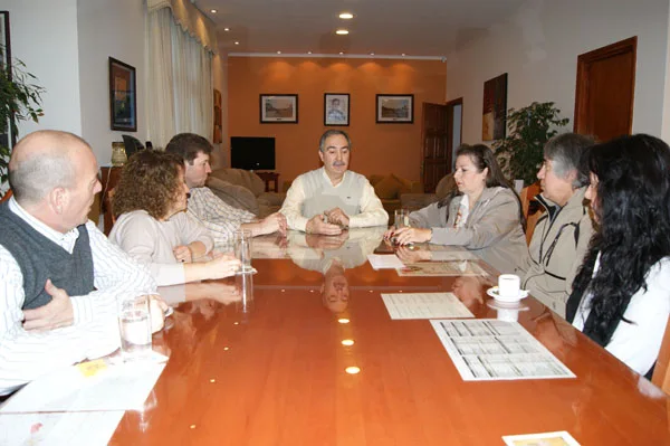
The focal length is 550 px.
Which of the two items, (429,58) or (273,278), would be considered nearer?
(273,278)

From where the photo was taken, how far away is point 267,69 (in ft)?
36.9

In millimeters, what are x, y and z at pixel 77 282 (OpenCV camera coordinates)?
(-721, 166, 1541)

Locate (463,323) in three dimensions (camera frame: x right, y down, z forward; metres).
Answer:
(0.32, 0.25, 1.38)

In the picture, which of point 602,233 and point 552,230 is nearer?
point 602,233

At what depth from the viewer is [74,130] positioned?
4238mm

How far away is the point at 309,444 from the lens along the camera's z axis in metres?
0.82

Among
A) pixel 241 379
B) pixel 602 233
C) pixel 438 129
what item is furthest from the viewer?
pixel 438 129

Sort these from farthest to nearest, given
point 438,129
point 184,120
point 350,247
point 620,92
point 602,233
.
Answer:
1. point 438,129
2. point 184,120
3. point 620,92
4. point 350,247
5. point 602,233

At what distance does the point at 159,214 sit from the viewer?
206 cm

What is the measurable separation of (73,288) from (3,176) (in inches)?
92.3

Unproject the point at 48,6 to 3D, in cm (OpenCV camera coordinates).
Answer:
(-214, -162, 410)

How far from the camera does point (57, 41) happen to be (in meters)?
4.14

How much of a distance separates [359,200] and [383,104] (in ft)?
27.2

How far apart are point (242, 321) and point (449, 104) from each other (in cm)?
1005

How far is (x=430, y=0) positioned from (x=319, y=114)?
4728 mm

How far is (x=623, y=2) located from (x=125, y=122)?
4.61 m

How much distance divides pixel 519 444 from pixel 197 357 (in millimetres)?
657

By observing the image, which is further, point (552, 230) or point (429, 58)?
point (429, 58)

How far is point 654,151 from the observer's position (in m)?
1.46

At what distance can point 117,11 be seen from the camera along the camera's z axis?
16.2ft

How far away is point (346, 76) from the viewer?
11.4m

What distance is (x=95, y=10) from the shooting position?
4.47m
